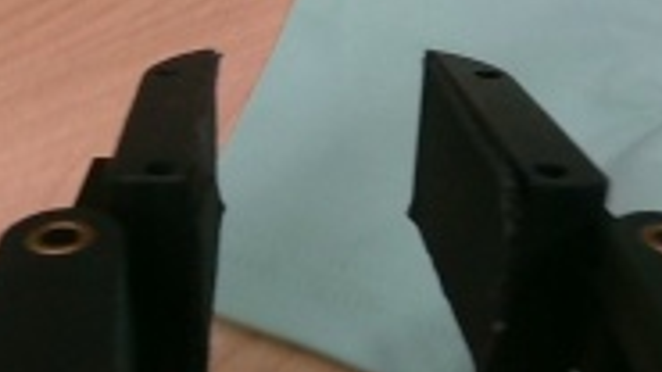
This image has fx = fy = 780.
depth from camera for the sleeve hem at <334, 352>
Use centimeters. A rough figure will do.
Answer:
Around 15 centimeters.
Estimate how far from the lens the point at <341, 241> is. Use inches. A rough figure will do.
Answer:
Approximately 6 inches.
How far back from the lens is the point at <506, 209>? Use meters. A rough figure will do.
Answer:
Estimated at 0.08 meters.
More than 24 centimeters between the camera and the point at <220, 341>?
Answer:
no
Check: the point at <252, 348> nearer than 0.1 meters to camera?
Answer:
no
